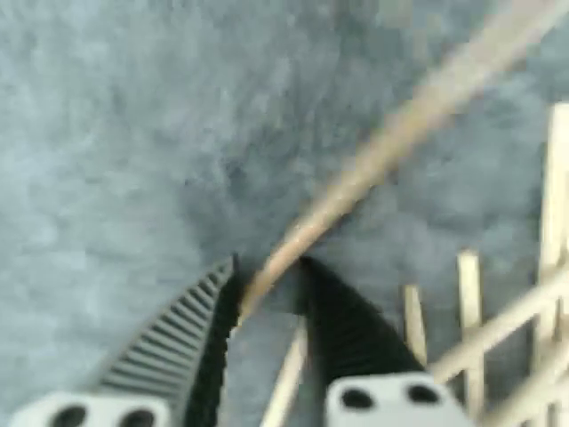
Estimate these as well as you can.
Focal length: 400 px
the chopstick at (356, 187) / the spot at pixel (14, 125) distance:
9.4 cm
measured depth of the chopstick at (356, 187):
11.0 cm
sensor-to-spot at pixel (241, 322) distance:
12.1 cm
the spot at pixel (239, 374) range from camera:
12.5 cm
